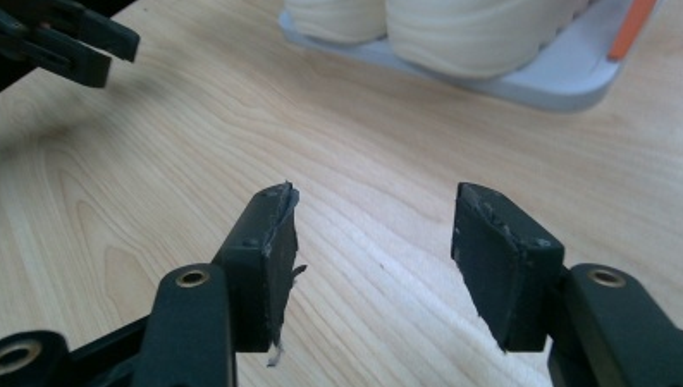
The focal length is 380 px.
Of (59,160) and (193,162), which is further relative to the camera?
(59,160)

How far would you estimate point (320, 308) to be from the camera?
16.7 centimetres

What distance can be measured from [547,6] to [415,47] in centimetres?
6.6

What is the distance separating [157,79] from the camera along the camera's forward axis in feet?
1.071

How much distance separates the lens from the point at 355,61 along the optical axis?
26.4 centimetres

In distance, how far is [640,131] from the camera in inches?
6.79

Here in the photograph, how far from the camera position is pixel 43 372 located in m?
0.051

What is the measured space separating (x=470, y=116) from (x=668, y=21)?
123 millimetres

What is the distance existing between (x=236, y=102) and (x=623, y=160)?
23.7cm

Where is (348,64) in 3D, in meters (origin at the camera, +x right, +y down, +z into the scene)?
(0.005, -0.091, 0.263)

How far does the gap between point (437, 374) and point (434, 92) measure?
156 millimetres

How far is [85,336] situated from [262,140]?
0.144 m

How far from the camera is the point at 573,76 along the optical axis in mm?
187

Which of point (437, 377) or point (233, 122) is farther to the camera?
point (233, 122)

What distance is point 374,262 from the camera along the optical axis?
0.567 ft

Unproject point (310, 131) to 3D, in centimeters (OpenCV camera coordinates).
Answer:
(-1.9, -3.9, 23.5)

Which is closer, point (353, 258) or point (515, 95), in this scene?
point (353, 258)

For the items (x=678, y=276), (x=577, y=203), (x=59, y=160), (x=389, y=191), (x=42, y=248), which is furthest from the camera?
(x=59, y=160)

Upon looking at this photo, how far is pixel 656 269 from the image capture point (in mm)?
139

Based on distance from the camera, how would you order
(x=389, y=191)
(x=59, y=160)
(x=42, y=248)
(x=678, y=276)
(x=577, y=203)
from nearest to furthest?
(x=678, y=276)
(x=577, y=203)
(x=389, y=191)
(x=42, y=248)
(x=59, y=160)

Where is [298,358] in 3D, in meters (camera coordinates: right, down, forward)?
(-0.018, 0.070, 0.157)

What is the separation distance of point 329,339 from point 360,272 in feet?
0.105

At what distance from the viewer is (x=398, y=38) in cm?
20.3
